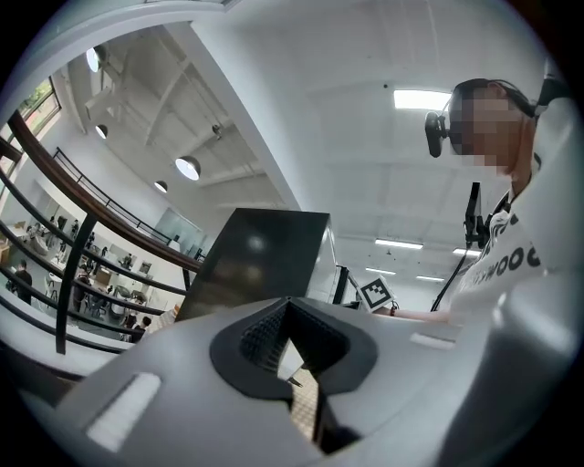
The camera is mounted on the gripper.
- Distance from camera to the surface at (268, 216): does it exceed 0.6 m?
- No
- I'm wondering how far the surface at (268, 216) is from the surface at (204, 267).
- Going straight from the surface at (204, 267) to the surface at (268, 216) covers 0.25 m.
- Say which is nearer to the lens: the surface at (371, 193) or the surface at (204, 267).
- The surface at (371, 193) and the surface at (204, 267) differ in depth, and the closer of them is the surface at (204, 267).
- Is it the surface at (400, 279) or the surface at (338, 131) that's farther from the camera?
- As for the surface at (400, 279) and the surface at (338, 131), the farther away is the surface at (400, 279).
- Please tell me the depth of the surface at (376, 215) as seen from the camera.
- The distance between the camera and the surface at (376, 215) comes out to 3.49 m.
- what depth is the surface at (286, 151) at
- The surface at (286, 151) sits 1.49 m from the camera.
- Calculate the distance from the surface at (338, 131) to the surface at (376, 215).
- The Euclidean distance from the surface at (338, 131) to the surface at (376, 215) measures 2.49 m.
